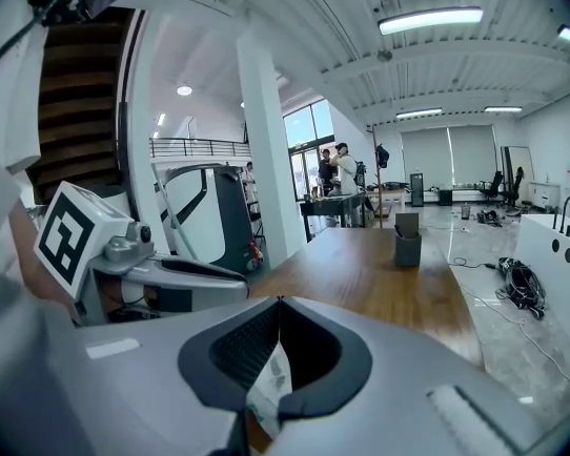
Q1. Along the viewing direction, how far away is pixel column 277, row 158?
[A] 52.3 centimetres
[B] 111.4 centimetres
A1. [B]

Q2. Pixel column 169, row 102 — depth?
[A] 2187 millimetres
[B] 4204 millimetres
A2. [B]

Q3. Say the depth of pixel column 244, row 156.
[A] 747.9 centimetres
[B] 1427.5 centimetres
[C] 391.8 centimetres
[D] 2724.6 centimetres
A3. [A]

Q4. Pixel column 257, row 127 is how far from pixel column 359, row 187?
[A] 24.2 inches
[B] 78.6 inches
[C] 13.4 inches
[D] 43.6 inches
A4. [B]

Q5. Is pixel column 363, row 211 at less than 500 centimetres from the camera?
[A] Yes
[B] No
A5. [A]

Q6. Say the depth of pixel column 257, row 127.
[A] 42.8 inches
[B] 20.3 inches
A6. [A]

